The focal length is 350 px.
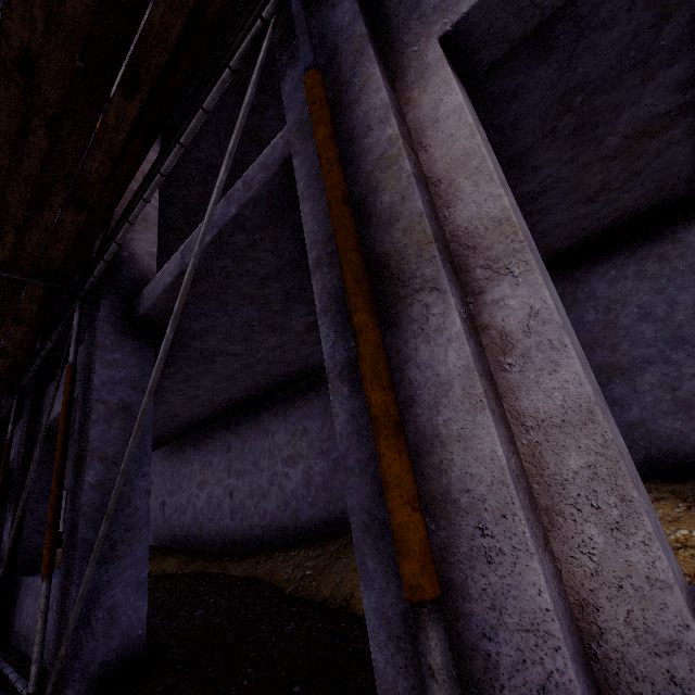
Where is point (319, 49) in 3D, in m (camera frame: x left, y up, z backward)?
(0.15, 1.65, -1.92)

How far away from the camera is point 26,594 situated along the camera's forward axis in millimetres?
4844

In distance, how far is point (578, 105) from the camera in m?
2.54

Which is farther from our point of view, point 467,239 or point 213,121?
point 213,121

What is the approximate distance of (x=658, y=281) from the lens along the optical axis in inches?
158

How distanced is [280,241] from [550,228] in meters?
3.00

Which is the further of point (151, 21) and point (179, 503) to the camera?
point (179, 503)

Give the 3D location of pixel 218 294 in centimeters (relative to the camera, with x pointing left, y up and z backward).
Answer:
(148, 61, -400)

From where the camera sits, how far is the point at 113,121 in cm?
256

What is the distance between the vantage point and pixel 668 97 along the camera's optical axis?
261 centimetres

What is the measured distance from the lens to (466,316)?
1184mm

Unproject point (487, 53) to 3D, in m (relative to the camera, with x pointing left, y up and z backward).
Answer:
(-0.67, 1.40, -1.66)

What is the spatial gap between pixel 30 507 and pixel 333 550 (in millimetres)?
5060

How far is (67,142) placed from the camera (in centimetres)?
267

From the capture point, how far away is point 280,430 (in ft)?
26.2

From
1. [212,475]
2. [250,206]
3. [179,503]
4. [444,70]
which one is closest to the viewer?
[444,70]

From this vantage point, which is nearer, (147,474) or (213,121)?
(147,474)

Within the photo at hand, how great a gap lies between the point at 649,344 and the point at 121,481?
5394 millimetres

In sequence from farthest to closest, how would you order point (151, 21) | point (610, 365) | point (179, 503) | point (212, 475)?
point (179, 503) → point (212, 475) → point (610, 365) → point (151, 21)

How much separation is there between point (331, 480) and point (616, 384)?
4.87 meters

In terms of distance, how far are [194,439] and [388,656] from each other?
10779 millimetres

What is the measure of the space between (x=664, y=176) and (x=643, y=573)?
4.19 m

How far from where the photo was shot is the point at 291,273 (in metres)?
3.85
